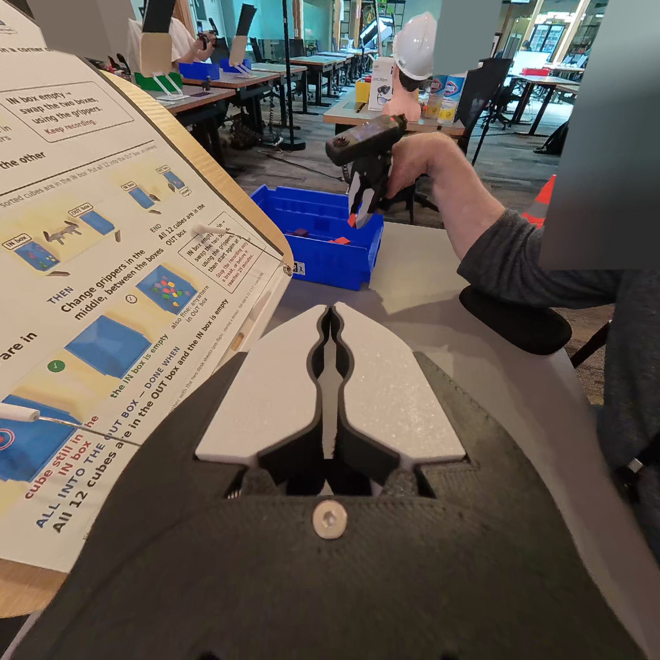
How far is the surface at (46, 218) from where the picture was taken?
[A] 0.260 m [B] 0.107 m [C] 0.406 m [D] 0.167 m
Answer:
D
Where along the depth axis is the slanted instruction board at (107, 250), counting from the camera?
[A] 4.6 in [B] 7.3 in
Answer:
B
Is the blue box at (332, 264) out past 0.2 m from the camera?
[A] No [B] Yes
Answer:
B
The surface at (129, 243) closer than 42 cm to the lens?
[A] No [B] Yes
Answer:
B
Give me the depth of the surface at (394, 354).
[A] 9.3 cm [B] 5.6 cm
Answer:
A
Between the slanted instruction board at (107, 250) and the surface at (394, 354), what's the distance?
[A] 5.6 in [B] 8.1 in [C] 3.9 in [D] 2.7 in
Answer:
B
